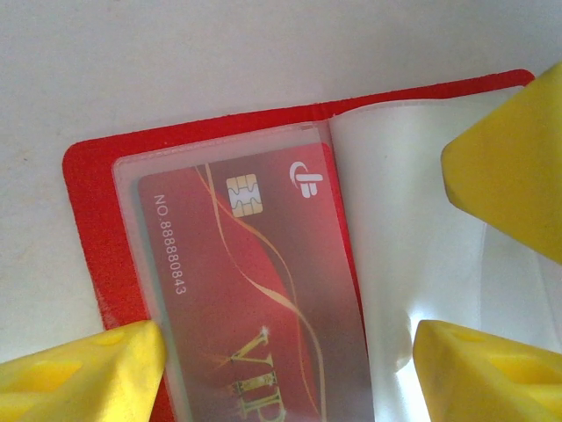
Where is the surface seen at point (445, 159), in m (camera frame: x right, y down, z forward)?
(0.039, -0.012, 0.082)

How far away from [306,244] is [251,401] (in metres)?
0.047

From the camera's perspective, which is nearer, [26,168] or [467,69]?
[26,168]

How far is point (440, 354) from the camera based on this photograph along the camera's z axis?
78 millimetres

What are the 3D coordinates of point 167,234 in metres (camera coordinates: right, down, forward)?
(-0.032, 0.007, 0.095)

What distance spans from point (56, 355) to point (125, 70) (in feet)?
0.247

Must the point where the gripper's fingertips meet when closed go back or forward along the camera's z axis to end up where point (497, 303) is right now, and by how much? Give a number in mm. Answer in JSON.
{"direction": "forward", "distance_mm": 31}

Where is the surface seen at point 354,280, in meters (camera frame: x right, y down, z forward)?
(0.022, 0.021, 0.104)

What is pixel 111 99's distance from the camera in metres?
0.097

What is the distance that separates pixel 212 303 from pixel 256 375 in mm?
25

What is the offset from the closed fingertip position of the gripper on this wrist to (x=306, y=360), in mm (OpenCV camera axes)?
(6, 9, 7)

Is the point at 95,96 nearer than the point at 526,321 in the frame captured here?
Yes

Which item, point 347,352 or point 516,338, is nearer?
point 347,352

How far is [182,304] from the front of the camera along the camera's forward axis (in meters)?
0.095

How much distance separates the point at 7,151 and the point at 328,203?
8.9 centimetres

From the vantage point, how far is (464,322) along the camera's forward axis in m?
0.114

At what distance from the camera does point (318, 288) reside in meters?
0.102

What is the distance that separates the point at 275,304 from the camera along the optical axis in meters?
0.099

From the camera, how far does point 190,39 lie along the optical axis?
0.336 ft

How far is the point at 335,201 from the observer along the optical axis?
105 mm

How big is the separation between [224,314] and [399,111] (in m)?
0.083

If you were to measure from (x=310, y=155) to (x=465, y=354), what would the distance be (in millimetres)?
64

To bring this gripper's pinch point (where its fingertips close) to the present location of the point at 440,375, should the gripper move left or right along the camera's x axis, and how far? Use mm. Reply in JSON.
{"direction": "right", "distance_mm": 35}

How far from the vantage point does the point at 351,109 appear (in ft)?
0.369

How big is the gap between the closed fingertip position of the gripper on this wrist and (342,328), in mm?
19
